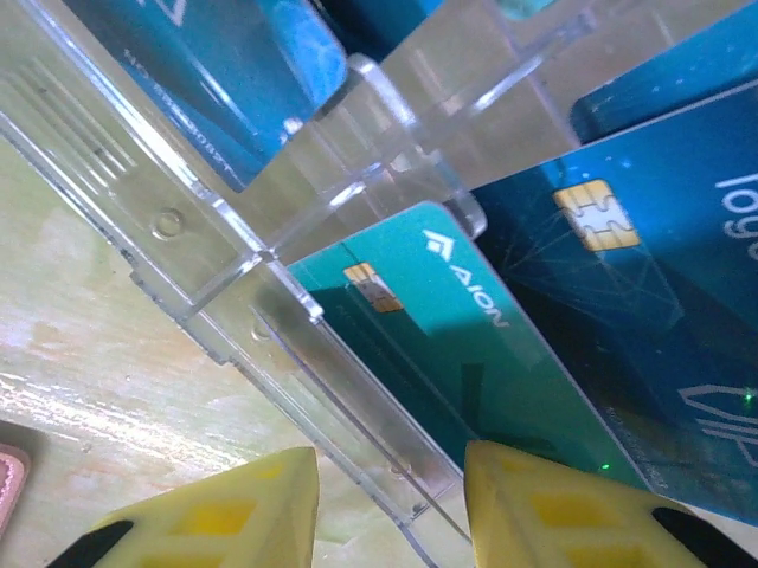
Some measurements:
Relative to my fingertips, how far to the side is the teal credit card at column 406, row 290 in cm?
Roughly 0.2 cm right for the teal credit card at column 406, row 290.
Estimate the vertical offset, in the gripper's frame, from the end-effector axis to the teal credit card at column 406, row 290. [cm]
About 4.0 cm up.
